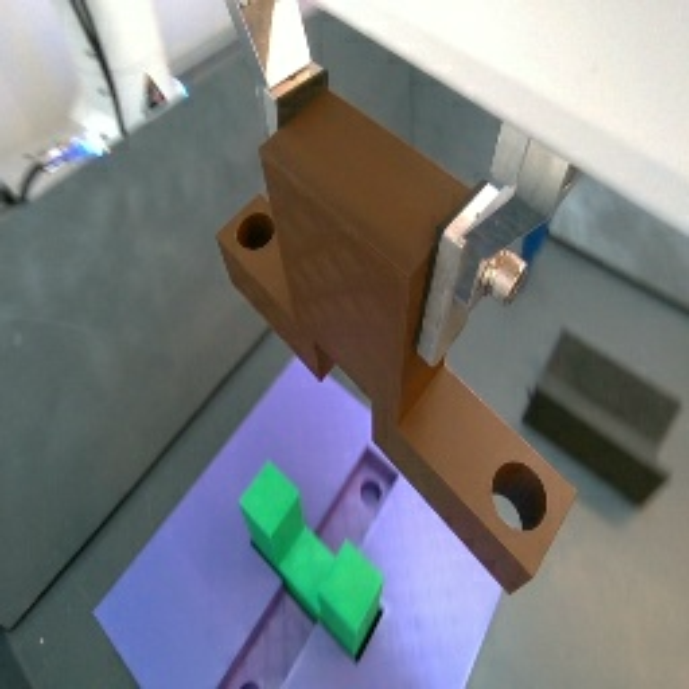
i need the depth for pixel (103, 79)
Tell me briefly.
52.1 cm from the camera.
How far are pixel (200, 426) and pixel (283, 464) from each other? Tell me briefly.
Around 12.8 cm, point to point.
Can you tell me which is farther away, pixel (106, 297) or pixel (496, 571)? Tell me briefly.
Pixel (106, 297) is further.
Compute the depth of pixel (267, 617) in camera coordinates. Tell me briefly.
About 31.5 cm.
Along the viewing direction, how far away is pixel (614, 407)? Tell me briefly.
About 43.0 cm.
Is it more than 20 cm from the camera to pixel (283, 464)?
yes
